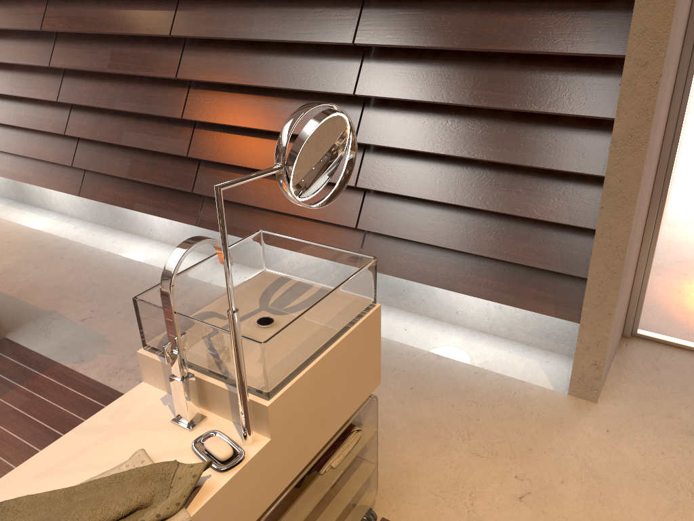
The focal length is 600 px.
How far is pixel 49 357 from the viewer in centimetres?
246

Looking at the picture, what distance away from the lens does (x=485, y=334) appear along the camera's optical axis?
267 centimetres

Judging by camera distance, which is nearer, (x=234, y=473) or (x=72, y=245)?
(x=234, y=473)

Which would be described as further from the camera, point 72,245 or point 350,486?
point 72,245

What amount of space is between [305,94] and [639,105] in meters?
1.37

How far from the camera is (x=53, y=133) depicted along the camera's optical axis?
367cm

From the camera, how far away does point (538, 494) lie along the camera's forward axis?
1.76m

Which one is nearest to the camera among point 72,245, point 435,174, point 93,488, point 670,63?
point 93,488

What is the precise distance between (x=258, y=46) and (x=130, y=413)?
6.18ft

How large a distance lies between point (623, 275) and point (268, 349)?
54.0 inches

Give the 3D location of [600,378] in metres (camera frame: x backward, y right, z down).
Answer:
(-2.08, 0.88, 0.41)

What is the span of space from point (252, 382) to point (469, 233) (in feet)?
4.79

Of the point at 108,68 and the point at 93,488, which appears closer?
the point at 93,488

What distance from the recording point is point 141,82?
3.08 m

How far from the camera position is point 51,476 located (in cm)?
105

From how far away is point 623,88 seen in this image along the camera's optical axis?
1.70m

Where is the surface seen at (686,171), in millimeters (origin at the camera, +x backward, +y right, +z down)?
(-2170, 1225, -319)

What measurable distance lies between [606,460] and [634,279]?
0.82 m

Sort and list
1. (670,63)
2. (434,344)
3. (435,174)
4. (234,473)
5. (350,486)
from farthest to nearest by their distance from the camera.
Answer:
(434,344), (435,174), (670,63), (350,486), (234,473)

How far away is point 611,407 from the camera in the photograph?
82.8 inches

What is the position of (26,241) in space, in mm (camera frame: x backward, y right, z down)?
(-3538, -1889, -110)

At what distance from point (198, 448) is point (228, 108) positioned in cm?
201

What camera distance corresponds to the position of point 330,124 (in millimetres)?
1014
